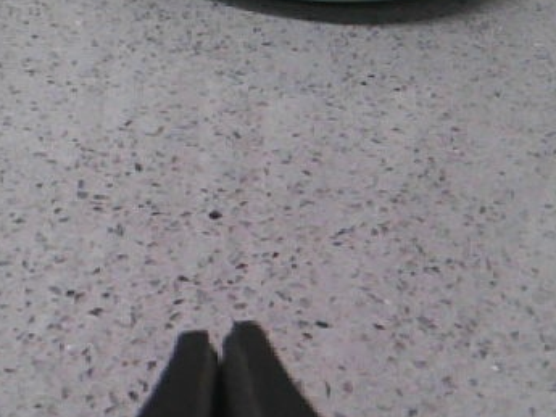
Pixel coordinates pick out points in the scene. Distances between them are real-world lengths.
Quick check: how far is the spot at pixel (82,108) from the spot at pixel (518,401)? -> Around 0.145 metres
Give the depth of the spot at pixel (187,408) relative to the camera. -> Around 0.090 metres
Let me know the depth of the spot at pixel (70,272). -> Around 0.185 metres
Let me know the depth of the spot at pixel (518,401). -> Around 0.179 metres
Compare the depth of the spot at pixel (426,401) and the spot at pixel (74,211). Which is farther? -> The spot at pixel (74,211)
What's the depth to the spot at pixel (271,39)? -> Around 0.287 metres
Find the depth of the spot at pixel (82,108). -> Around 0.236 metres
